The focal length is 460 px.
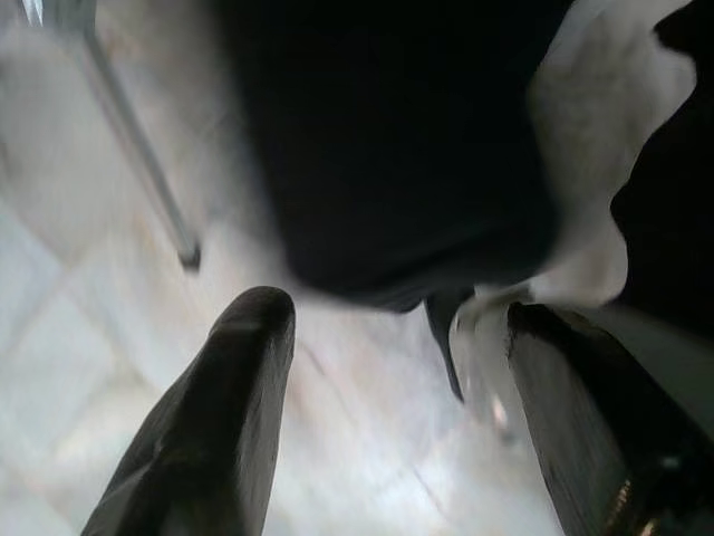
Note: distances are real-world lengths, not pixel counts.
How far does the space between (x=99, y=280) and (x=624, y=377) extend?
2.331ft

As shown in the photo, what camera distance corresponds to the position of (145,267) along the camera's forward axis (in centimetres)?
63.6

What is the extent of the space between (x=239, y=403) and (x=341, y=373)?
57.7cm

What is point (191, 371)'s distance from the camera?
0.066 meters

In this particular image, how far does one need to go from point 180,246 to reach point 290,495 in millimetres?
384

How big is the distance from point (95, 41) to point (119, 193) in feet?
0.940

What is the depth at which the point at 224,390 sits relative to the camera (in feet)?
0.200

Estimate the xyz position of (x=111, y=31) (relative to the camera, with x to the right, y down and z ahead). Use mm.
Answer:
(-350, -333, 629)

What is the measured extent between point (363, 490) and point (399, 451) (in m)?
0.077

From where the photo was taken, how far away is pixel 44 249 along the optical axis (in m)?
0.651

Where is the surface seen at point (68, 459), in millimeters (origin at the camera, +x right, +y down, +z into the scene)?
(-435, 284, 669)

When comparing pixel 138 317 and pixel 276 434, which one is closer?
pixel 276 434

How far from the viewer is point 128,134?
1.434 feet

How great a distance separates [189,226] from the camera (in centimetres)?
62.7

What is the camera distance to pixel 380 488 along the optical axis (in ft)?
2.055

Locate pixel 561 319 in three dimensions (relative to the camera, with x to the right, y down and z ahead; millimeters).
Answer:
(38, 10, 85)

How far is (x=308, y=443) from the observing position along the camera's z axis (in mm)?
633

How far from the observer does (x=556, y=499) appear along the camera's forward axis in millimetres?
78

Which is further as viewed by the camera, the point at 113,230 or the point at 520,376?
the point at 113,230

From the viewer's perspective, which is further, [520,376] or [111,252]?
[111,252]
